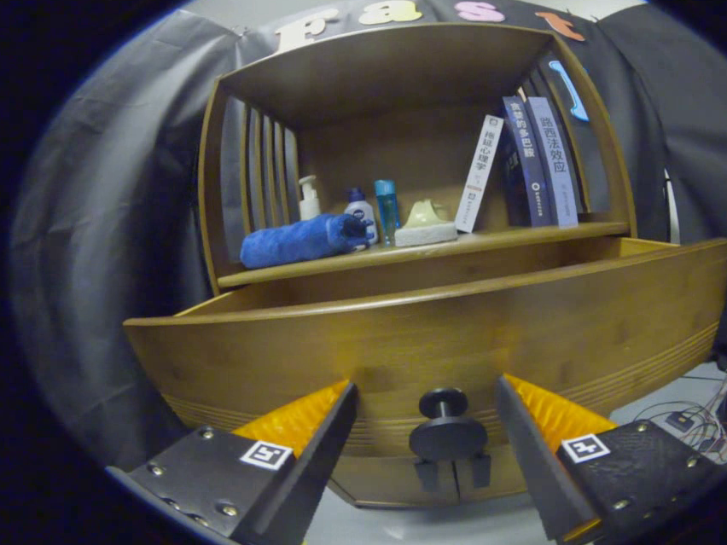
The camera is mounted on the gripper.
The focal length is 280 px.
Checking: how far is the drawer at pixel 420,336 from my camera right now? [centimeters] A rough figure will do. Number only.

13

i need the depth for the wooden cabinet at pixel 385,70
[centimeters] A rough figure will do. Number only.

37

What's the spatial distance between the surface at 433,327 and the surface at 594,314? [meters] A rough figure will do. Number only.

0.09

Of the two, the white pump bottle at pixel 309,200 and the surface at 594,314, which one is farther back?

white pump bottle at pixel 309,200

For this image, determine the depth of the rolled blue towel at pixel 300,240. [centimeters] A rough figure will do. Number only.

36

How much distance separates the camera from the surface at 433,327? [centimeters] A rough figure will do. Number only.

13

